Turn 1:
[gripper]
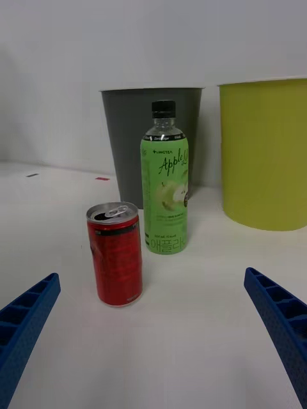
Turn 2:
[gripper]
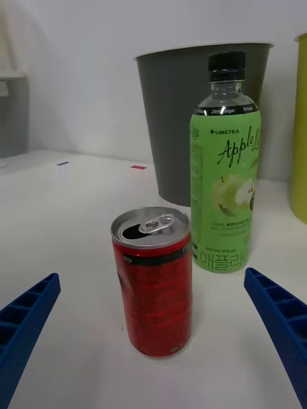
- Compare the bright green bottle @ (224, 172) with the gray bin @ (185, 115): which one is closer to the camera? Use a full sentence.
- Out of the bright green bottle @ (224, 172) and the gray bin @ (185, 115), closest to the camera is the bright green bottle.
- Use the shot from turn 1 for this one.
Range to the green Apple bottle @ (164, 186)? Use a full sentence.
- The green Apple bottle @ (164, 186) lies at roughly 12.6 in from the camera.
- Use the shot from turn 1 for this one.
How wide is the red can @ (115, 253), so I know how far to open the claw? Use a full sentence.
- The red can @ (115, 253) has a width of 2.0 in.
